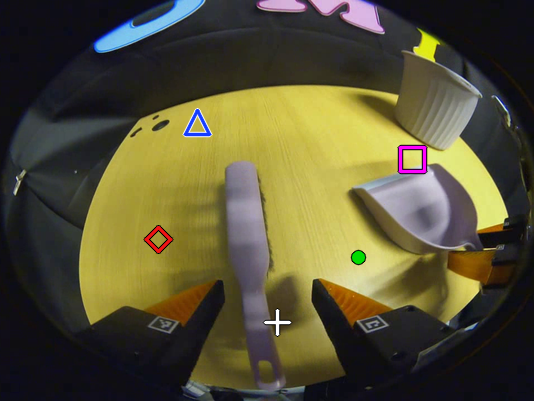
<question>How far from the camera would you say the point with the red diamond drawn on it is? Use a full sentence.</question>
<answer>The z-distance from the camera to the point with the red diamond drawn on it is 20.1 cm.</answer>
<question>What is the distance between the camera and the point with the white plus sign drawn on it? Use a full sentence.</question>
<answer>The range from the camera to the point with the white plus sign drawn on it is 14.2 cm.</answer>
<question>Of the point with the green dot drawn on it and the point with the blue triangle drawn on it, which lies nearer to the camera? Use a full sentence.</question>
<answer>Looking at the point with the green dot drawn on it and the point with the blue triangle drawn on it, what sits nearer the lens is the point with the green dot drawn on it.</answer>
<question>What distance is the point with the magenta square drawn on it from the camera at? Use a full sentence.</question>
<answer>The point with the magenta square drawn on it sits 24.0 cm from the camera.</answer>
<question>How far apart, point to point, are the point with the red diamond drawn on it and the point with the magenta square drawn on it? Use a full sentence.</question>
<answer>The segment joining the point with the red diamond drawn on it and the point with the magenta square drawn on it has a length of 44.0 cm.</answer>
